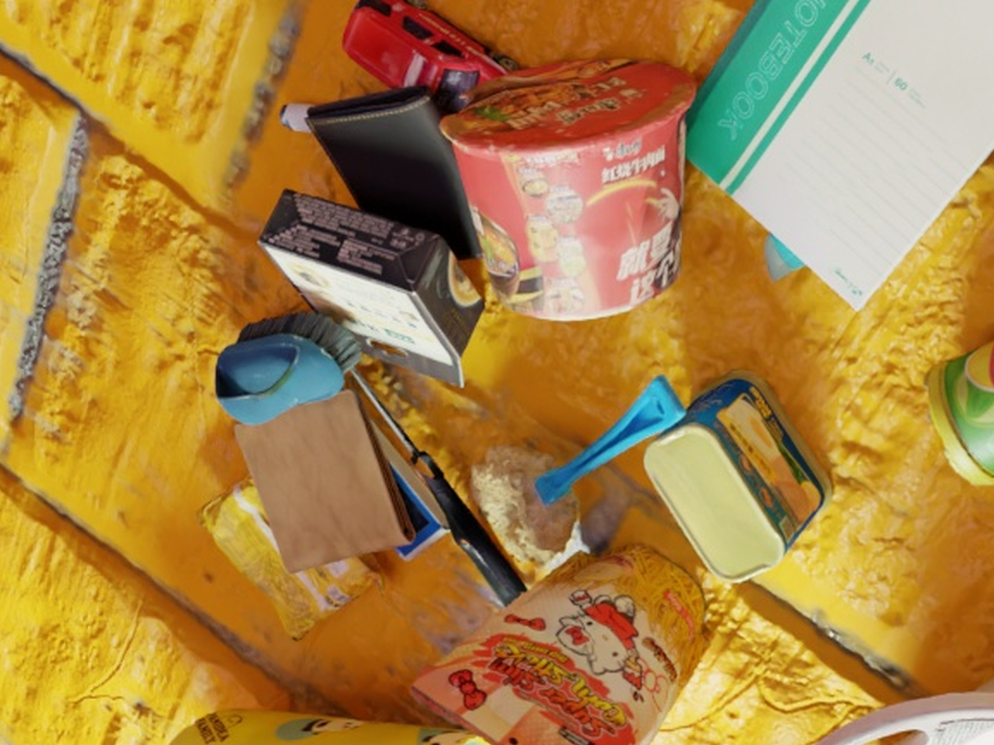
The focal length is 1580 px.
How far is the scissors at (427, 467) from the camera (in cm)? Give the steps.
Edge pixels: (351, 369), (518, 597)
Physical span parallel to the image plane ≈ 19.0 cm
Span in pixels = √((518 − 351)² + (597 − 369)²) = 283 px
Depth = focal length × physical span / span in pixels = 1580 × 19.0 / 283 = 106.1 cm
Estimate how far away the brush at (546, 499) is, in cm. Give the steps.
Edge pixels: (475, 501), (684, 410)
Physical span parallel to the image plane ≈ 13.6 cm
Span in pixels = √((684 − 475)² + (501 − 410)²) = 228 px
Depth = focal length × physical span / span in pixels = 1580 × 13.6 / 228 = 94.2 cm
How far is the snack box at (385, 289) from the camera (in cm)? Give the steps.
Edge pixels: (259, 236), (480, 319)
Physical span parallel to the image plane ≈ 14.8 cm
Span in pixels = √((480 − 259)² + (319 − 236)²) = 236 px
Depth = focal length × physical span / span in pixels = 1580 × 14.8 / 236 = 99.1 cm
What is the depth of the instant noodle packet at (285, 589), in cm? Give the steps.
Edge pixels: (237, 484), (339, 610)
Physical span parallel to the image plane ≈ 11.8 cm
Span in pixels = √((339 − 237)² + (610 − 484)²) = 162 px
Depth = focal length × physical span / span in pixels = 1580 × 11.8 / 162 = 115.1 cm
